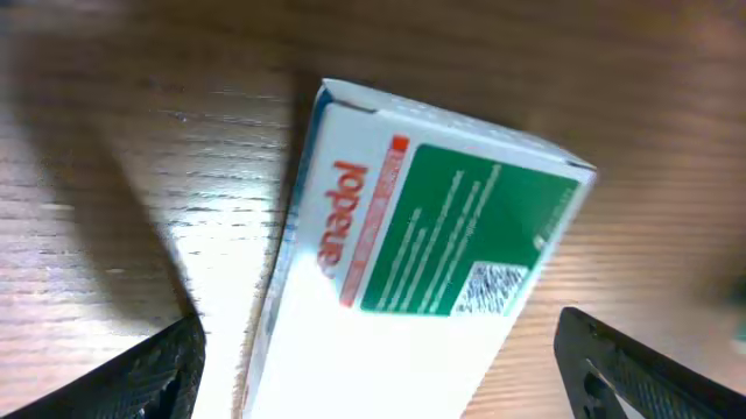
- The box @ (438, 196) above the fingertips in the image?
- Yes.
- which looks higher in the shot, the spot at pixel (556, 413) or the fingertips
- In the shot, the fingertips appear higher than the spot at pixel (556, 413).
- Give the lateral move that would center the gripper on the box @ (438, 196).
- To be in line with the box, the fingertips should slide 1.3cm right.
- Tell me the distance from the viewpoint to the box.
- The camera sees the box at a depth of 7.2cm.
